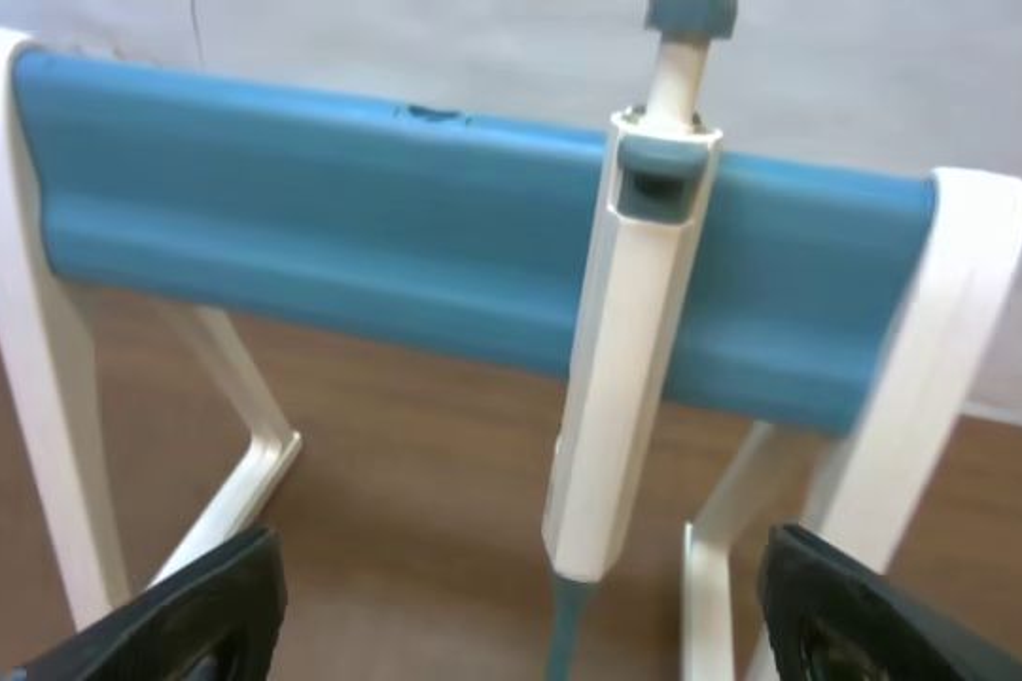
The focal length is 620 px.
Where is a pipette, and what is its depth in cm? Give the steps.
Position in the image: (631, 360)
Opposite edges: (576, 328), (673, 346)
Span in pixels = √((673 − 576)² + (346 − 328)²) = 99 px
Real span ≈ 2.6 cm
Distance from the camera = focal length × real span ÷ span in pixels = 620 × 2.6 ÷ 99 = 16.3 cm
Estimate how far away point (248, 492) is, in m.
0.38
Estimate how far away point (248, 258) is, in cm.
19.5
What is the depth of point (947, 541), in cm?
41.4
